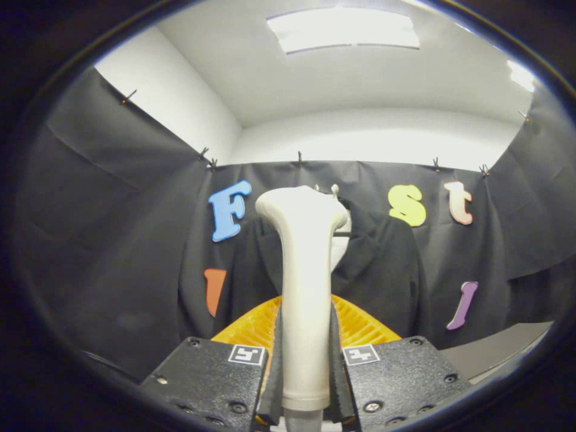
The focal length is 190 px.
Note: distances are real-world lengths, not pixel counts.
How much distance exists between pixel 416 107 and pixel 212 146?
2.06m

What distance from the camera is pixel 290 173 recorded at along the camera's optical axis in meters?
1.06

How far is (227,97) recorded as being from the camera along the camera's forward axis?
1.57 metres

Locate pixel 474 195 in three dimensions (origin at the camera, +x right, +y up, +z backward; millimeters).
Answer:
(1019, 142, -681)

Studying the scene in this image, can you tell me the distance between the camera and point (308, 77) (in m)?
1.30

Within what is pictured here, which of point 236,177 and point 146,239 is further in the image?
point 236,177

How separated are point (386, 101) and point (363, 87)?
0.29m

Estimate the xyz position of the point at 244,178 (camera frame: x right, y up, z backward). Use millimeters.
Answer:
(-248, 241, -1057)

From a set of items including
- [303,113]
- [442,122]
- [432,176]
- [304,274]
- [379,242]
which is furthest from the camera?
[303,113]

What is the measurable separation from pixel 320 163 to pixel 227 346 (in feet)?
3.54

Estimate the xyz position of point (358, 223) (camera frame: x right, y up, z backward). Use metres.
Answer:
(0.144, -0.018, -0.380)

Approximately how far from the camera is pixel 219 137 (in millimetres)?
1645

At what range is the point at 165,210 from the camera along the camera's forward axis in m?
0.77

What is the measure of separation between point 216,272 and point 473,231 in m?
1.29

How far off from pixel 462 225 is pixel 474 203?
0.637 ft

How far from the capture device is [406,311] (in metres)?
0.26

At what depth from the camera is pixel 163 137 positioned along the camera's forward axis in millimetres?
761

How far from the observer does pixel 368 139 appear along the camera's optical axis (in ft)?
4.35

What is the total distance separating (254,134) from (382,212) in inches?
65.70

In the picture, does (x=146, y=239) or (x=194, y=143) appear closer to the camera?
(x=146, y=239)

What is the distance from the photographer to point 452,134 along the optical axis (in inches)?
41.48

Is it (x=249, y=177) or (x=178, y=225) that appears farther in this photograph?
(x=249, y=177)

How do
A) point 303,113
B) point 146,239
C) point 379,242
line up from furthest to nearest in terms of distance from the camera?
point 303,113
point 146,239
point 379,242
